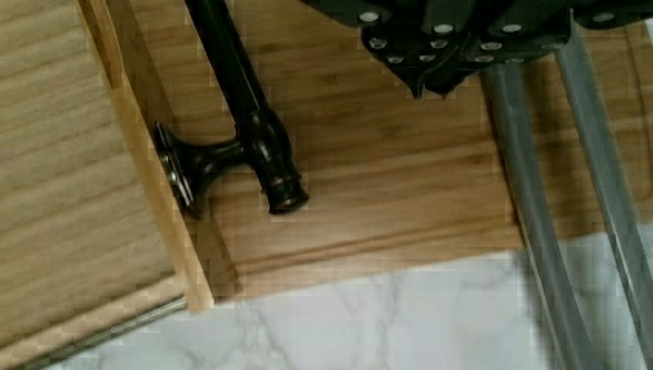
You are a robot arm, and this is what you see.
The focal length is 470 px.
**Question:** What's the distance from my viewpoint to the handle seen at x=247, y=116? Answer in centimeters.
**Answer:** Looks like 26.6 centimeters.

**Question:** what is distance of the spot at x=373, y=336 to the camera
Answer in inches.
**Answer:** The camera is 13.0 inches from the spot at x=373, y=336.

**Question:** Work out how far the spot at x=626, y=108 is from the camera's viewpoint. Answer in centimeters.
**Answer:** 33.5 centimeters.

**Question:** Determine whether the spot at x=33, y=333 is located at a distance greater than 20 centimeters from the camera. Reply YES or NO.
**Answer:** YES.

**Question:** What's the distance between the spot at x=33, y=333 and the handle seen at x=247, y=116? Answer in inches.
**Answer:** approx 7.6 inches

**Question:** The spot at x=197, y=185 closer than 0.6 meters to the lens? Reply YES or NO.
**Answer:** YES.

